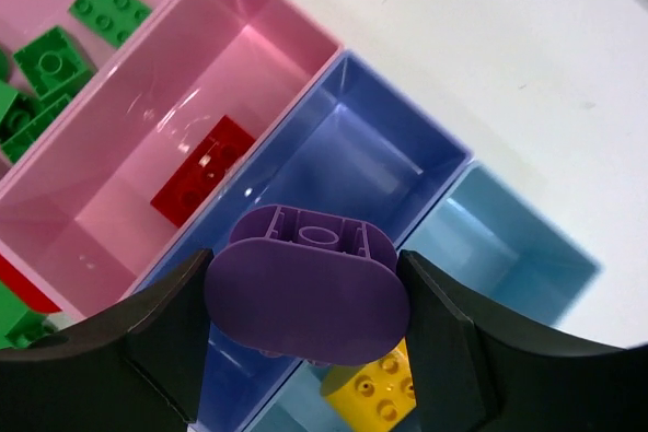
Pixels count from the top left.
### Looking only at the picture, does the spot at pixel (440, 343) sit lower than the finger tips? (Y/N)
Y

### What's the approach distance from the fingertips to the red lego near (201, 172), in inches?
3

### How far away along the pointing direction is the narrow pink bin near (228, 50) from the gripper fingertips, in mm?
157

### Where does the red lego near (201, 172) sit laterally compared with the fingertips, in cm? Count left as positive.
+6

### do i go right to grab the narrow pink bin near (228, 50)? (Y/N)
N

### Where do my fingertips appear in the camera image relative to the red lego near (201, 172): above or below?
below

